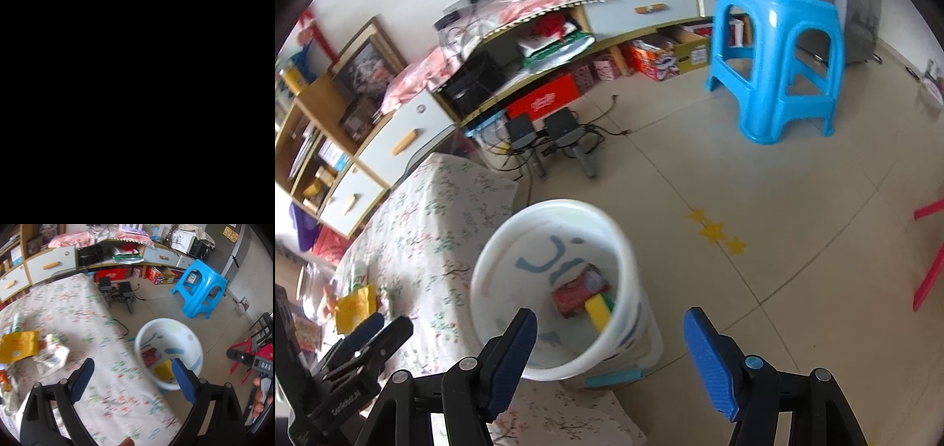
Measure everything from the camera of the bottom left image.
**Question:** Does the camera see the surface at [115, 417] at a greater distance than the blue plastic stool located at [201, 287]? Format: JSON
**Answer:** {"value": false}

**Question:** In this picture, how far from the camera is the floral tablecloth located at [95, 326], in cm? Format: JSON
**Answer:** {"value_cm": 21.4}

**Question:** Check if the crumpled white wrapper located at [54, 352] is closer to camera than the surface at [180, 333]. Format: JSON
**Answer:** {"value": true}

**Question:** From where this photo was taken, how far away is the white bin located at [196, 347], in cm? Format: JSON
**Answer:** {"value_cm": 25.4}

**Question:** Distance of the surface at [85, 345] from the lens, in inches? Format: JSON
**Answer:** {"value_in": 7.3}

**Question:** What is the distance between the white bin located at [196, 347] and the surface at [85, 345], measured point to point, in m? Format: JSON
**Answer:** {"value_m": 0.277}

